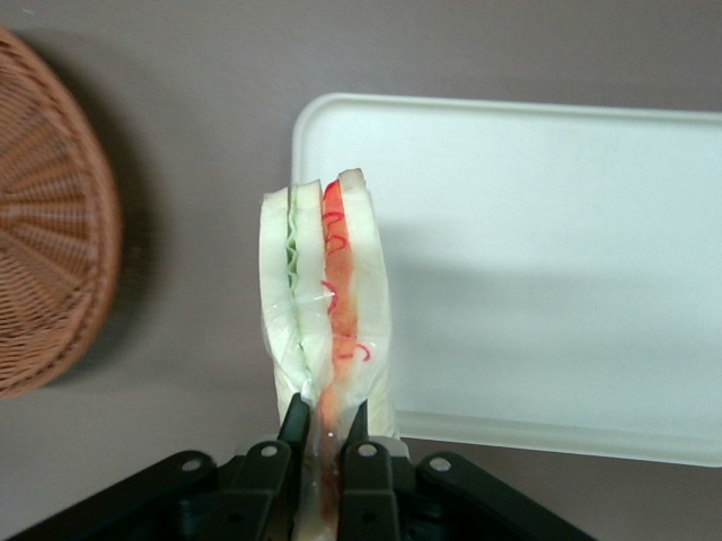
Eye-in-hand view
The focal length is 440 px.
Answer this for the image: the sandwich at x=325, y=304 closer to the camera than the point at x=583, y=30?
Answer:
yes
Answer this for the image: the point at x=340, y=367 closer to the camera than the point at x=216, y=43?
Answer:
yes
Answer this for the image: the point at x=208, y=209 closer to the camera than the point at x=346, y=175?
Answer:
no
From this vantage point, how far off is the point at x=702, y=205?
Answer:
31.4 centimeters
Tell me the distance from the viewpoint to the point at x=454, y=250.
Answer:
33.5 centimeters
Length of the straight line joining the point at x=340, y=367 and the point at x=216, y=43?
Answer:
28.6 centimeters
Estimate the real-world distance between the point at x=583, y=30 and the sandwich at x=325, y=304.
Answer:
28.6 centimeters
